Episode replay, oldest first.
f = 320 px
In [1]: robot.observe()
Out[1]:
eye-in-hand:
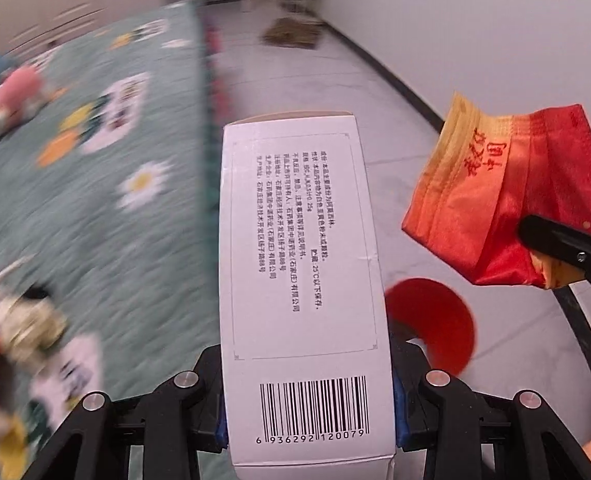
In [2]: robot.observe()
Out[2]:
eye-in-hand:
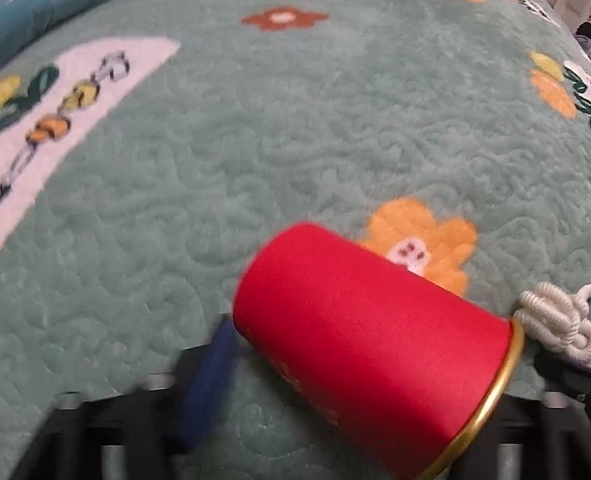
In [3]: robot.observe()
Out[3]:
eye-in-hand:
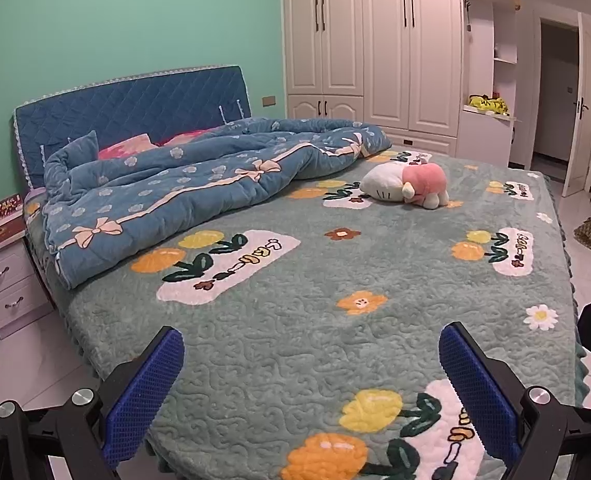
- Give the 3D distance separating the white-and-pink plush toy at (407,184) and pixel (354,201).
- I get 17.3 centimetres.
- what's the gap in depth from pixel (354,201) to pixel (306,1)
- 128.8 centimetres.
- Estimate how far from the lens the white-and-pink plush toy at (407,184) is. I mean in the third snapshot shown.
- I'd say 89.0 centimetres.
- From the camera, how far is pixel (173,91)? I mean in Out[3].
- I'd say 189.0 centimetres.
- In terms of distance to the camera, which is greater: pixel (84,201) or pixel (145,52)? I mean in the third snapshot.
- That would be pixel (145,52).
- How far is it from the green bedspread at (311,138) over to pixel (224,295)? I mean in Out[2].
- That's roughly 10.6 centimetres.
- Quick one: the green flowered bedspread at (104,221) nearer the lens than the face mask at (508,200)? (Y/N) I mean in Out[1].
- N
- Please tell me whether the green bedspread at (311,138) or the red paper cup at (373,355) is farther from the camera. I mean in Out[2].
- the green bedspread
